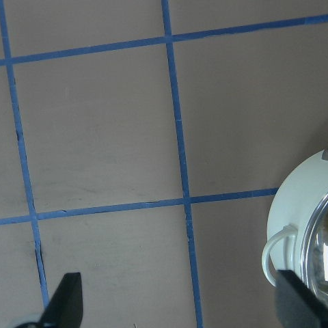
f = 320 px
what depth is the pot at [293, 199] at
(Unit: meters) Answer: About 0.388 m
Should the TCP slide left or right to align with the pot at [293, 199]? Answer: Right
